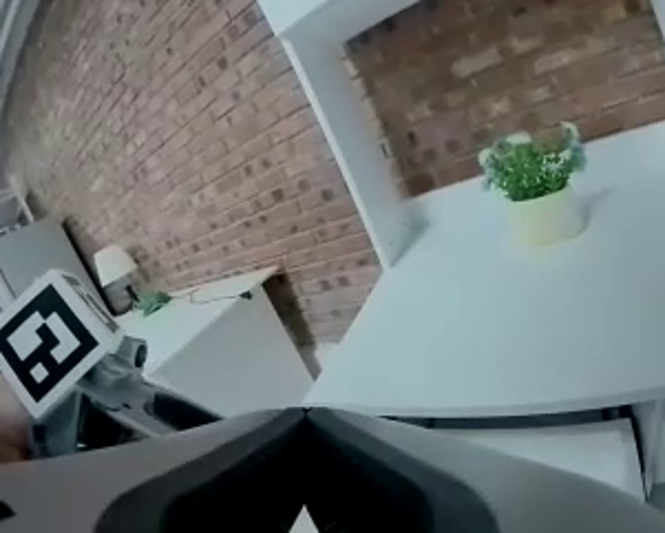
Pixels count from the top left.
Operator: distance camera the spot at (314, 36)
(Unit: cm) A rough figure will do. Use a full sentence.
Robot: Along the camera's viewing axis, the spot at (314, 36) is 61 centimetres out.
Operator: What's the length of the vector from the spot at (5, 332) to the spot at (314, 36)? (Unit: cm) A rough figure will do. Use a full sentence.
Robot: The 3D distance between the spot at (5, 332) and the spot at (314, 36) comes to 72 centimetres.
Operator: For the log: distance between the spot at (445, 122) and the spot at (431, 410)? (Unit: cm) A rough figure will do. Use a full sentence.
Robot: Taking depth into account, the spot at (445, 122) and the spot at (431, 410) are 70 centimetres apart.
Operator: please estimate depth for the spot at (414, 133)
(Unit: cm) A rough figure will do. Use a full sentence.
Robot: The depth of the spot at (414, 133) is 82 centimetres.
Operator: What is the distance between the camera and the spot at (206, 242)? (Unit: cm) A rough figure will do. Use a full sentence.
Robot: The depth of the spot at (206, 242) is 136 centimetres.
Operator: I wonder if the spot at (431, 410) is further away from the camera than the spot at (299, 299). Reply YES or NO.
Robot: NO
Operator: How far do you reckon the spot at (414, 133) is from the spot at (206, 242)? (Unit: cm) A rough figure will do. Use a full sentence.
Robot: From the spot at (414, 133) to the spot at (206, 242) it is 95 centimetres.
